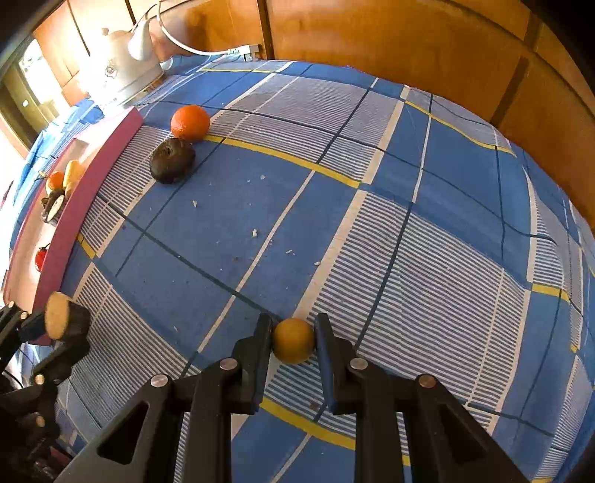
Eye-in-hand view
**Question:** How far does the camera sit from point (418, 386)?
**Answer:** about 0.064 meters

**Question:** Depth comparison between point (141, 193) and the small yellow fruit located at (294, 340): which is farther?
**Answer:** point (141, 193)

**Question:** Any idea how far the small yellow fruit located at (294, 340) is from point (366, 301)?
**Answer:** about 0.049 meters

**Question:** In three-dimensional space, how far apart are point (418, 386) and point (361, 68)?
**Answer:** about 0.390 meters

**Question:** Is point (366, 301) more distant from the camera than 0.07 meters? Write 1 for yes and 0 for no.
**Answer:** 1

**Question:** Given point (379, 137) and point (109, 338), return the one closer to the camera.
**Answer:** point (109, 338)

